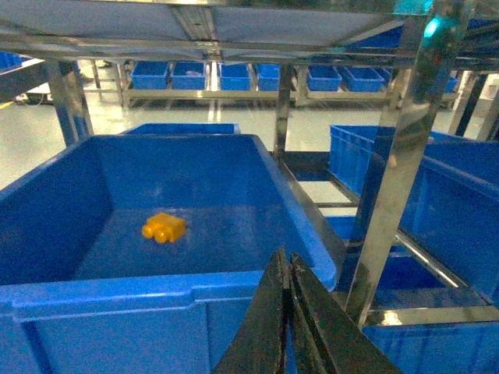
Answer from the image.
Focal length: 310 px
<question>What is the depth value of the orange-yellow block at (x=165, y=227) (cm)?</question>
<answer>The depth is 57.6 cm.</answer>
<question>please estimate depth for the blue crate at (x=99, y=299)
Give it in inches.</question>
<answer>That's 8.2 in.</answer>
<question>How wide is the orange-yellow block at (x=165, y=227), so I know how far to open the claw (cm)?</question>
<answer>I'd say 7.3 cm.</answer>
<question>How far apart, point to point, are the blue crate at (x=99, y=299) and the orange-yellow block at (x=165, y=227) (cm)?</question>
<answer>That's roughly 37.2 cm.</answer>
